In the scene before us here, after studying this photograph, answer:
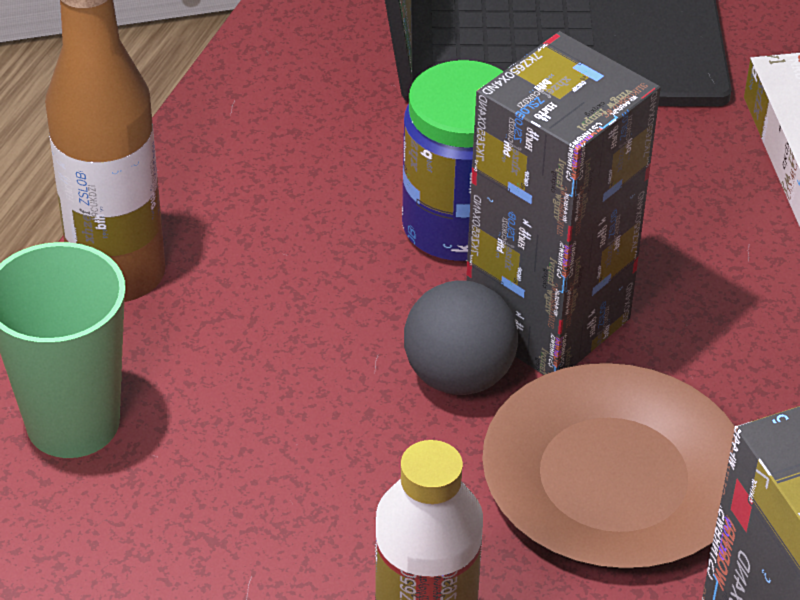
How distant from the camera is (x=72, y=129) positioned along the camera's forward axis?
3.941 feet

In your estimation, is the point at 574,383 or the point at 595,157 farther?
the point at 574,383

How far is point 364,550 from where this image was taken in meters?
1.167

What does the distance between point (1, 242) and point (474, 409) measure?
4.478 feet

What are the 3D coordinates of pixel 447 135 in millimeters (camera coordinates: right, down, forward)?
(28, -97, 1253)

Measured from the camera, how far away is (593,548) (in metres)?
1.155

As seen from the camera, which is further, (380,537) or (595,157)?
(595,157)

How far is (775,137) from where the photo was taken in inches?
54.45

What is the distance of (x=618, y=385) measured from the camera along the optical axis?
1240 millimetres

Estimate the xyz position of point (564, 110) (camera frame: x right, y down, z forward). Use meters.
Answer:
(0.089, -0.102, 1.147)

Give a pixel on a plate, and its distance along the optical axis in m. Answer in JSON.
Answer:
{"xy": [610, 464], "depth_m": 1.208}

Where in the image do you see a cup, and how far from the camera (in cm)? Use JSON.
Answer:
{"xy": [70, 368], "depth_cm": 114.6}

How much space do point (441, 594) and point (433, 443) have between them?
81 mm

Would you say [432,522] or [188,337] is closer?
[432,522]

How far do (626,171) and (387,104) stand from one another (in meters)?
0.289

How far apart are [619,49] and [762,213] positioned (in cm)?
17.2

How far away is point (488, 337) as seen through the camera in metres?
1.206

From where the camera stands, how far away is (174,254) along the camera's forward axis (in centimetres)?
132.9

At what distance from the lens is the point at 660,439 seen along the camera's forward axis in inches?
48.09
